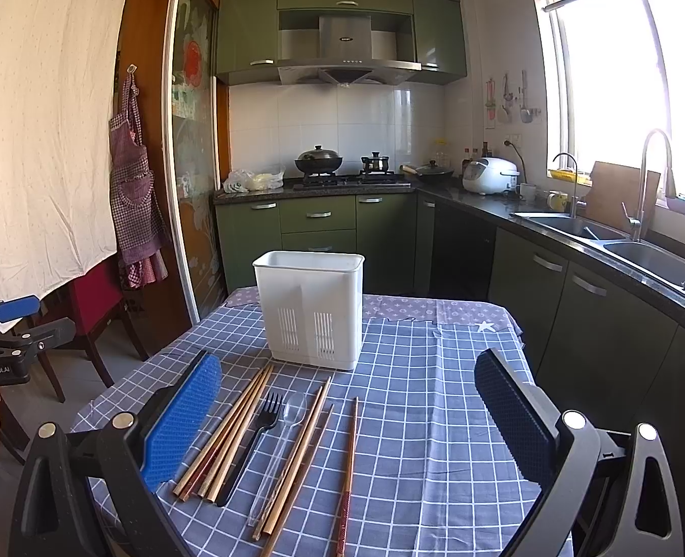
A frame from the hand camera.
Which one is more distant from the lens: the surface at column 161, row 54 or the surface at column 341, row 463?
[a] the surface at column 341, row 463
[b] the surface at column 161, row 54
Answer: [b] the surface at column 161, row 54
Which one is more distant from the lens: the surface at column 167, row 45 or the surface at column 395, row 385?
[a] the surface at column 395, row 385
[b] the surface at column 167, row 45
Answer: [b] the surface at column 167, row 45
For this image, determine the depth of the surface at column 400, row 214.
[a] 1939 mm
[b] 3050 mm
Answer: [a] 1939 mm
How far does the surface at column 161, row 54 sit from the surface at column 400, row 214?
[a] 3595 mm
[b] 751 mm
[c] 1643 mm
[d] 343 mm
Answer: [c] 1643 mm
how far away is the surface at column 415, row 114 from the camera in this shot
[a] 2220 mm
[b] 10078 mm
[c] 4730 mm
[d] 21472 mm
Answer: [a] 2220 mm
